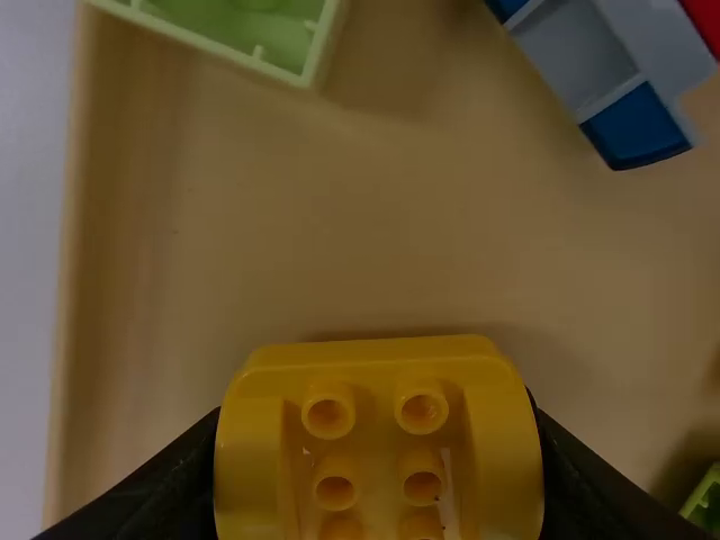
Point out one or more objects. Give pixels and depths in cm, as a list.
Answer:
- yellow block [378, 362]: 7.7 cm

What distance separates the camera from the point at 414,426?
0.074 meters

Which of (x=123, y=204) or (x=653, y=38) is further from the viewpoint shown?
(x=123, y=204)

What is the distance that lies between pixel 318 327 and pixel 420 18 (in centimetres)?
6.5

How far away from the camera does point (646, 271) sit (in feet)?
0.317

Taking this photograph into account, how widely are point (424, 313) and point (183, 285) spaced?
0.171 feet

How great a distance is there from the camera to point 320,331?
9.7cm

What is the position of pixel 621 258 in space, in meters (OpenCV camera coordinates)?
(0.055, -0.004, 0.095)

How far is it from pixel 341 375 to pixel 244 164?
0.045m

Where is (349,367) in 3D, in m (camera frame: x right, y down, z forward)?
(-0.004, 0.016, 0.077)

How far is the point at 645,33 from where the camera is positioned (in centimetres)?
6.5

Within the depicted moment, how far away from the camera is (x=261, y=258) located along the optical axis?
0.092 m

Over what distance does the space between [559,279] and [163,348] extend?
0.089 metres

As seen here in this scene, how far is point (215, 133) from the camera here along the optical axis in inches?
3.32

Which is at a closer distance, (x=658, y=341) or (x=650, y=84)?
(x=650, y=84)

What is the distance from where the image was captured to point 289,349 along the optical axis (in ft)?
0.279

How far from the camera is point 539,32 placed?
7.1 cm
